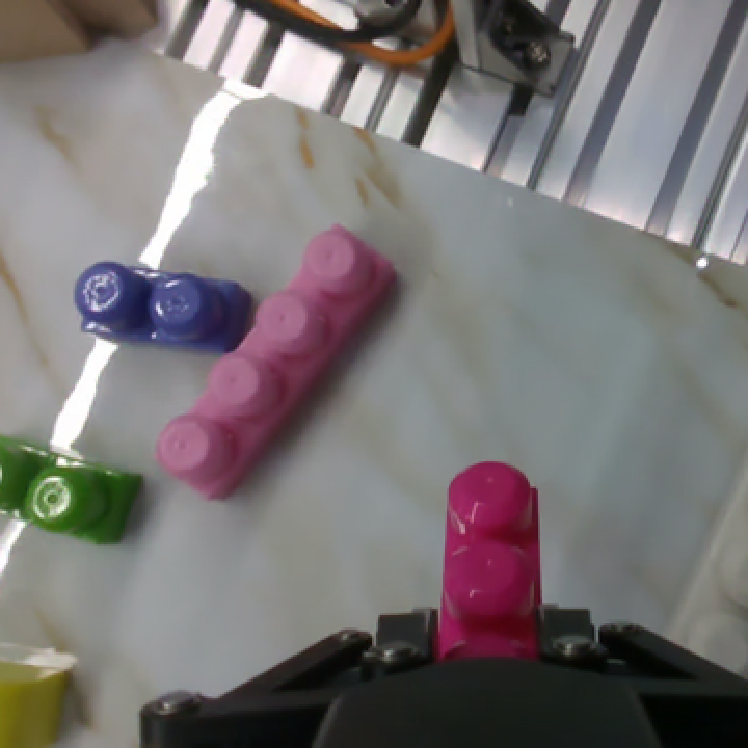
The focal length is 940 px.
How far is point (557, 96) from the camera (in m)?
0.43
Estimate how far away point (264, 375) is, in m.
0.38
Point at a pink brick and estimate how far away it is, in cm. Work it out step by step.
Pixel: (215, 439)
Endpoints: (183, 480), (365, 246)
Apparent size = sqrt((365 - 183)**2 + (480 - 246)**2) = 296 px
True size ~ 12.0 cm
Distance = focal length * true size / apparent size = 940 * 12.0 / 296 = 38.1 cm
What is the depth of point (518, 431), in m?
0.41
